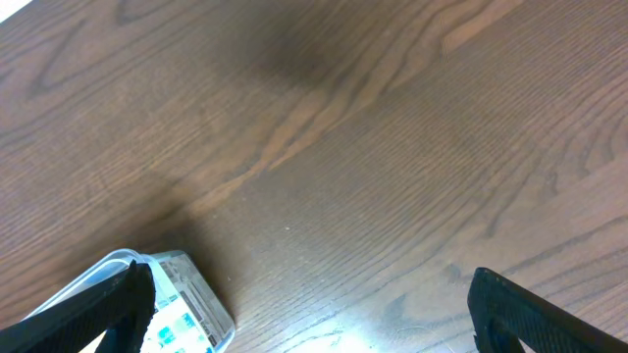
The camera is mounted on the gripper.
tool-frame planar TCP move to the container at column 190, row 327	105 millimetres left, 164 millimetres down
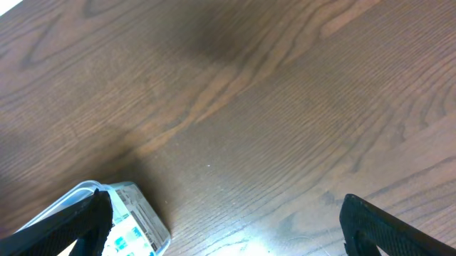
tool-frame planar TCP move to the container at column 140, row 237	104 millimetres left, 163 millimetres down
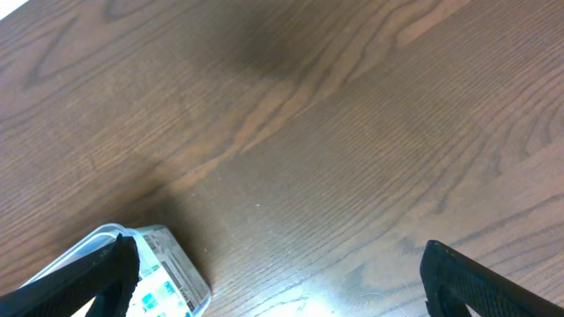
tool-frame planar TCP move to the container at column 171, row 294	105 millimetres left, 164 millimetres down
